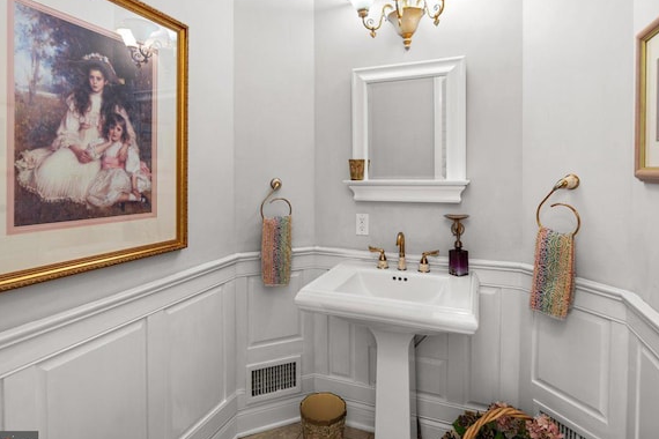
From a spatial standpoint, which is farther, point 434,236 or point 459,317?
point 434,236

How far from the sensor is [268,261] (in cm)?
200

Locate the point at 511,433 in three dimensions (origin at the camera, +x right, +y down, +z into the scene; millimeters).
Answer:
(737, 868, 1629)

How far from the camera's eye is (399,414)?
1713 mm

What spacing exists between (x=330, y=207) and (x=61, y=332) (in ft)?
4.42

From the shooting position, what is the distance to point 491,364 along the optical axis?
6.33 feet

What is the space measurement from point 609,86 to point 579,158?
0.92ft

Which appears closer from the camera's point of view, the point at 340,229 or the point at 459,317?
the point at 459,317

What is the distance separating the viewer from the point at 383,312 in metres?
1.47

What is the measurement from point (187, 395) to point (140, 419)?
26 centimetres

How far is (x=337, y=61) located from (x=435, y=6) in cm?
55

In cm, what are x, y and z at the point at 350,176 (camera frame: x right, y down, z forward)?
(11, -23, 207)

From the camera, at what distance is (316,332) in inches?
88.7

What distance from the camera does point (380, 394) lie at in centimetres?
174

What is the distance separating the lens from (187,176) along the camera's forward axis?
66.7 inches

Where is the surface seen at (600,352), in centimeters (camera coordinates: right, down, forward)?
(104, 51, 154)

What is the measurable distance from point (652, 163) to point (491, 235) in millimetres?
762

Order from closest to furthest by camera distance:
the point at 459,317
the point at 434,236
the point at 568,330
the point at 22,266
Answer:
the point at 22,266
the point at 459,317
the point at 568,330
the point at 434,236

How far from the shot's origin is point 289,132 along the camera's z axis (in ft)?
6.97

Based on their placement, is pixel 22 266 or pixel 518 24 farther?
pixel 518 24

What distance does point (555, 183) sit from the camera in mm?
1677

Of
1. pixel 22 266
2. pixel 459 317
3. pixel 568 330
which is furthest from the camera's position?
pixel 568 330

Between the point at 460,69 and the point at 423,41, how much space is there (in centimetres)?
25
